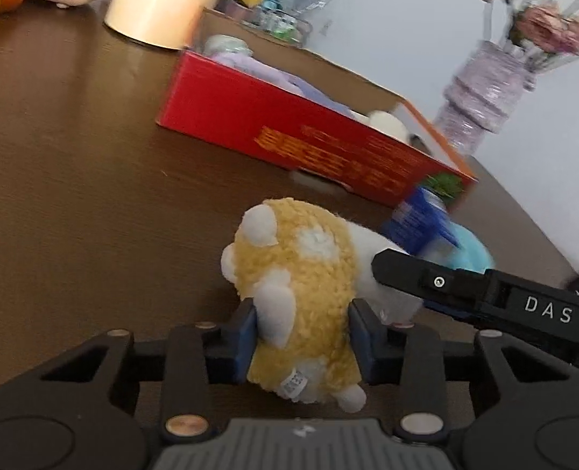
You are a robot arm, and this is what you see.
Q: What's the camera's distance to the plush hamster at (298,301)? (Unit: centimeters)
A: 13.4 cm, roughly.
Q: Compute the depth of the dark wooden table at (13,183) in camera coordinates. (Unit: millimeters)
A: Estimated at 196 mm.
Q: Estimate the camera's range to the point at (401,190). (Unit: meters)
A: About 0.398 m from the camera.
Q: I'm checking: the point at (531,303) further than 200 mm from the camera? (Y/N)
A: N
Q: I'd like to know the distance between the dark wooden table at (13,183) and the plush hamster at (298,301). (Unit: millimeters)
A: Somewhere around 184 mm.
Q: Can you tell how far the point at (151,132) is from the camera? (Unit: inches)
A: Its depth is about 12.0 in.
